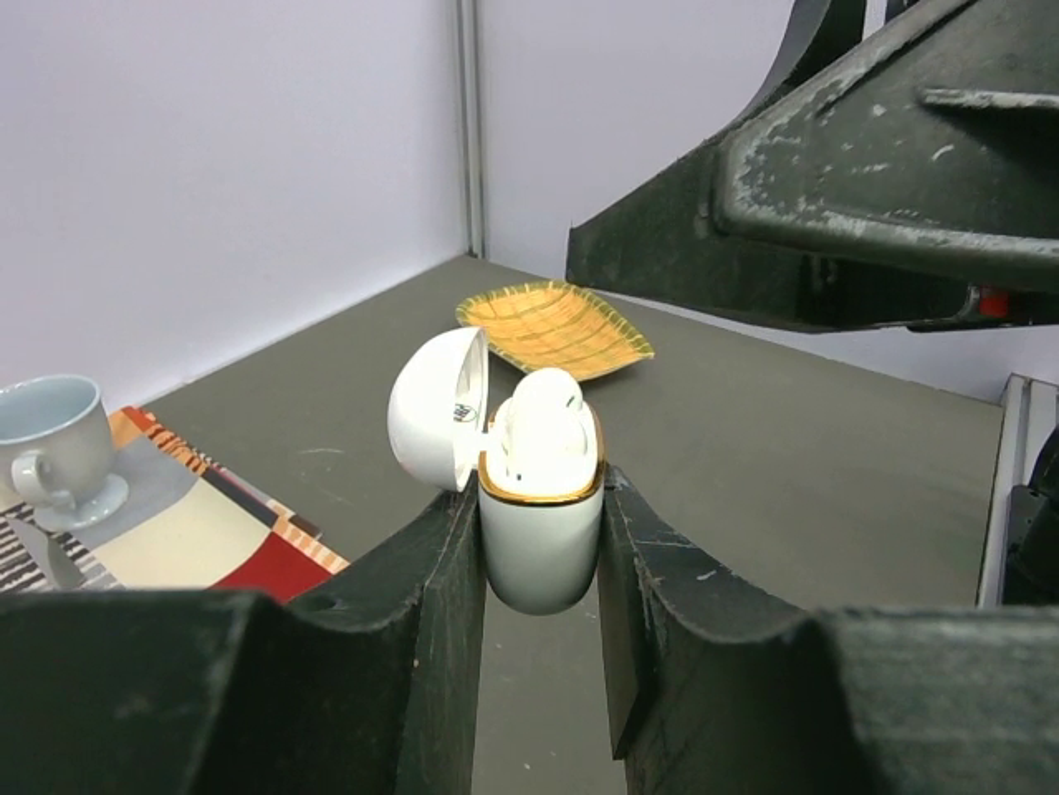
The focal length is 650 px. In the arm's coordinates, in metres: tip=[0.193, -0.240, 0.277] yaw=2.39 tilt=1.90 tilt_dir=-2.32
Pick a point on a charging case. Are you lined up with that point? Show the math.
Charging case: at (538, 530)
Where the gripper would land if lowered straight down: below the image
Gap right in the image ≈ -0.001 m
Gap up in the image ≈ -0.037 m (measured in the arm's xy plane; from this camera angle, the point appears above the landing spot)
Image right, in the arm's axes = (cos(yaw), sin(yaw)) = (cos(2.39), sin(2.39)) = (-0.731, 0.683)
Image up, in the arm's axes = (-sin(yaw), cos(yaw)) = (-0.683, -0.731)
Move = gap right × image right + gap up × image up = -0.001 × (-0.731, 0.683) + (-0.037) × (-0.683, -0.731) = (0.026, 0.026) m
Goal = tip + move = (0.193, -0.240) + (0.026, 0.026) = (0.219, -0.214) m
Distance to move = √(0.026² + 0.026²) = 0.037 m
Lined up (within 0.02 m)? 0.037 ≥ 0.02, so no
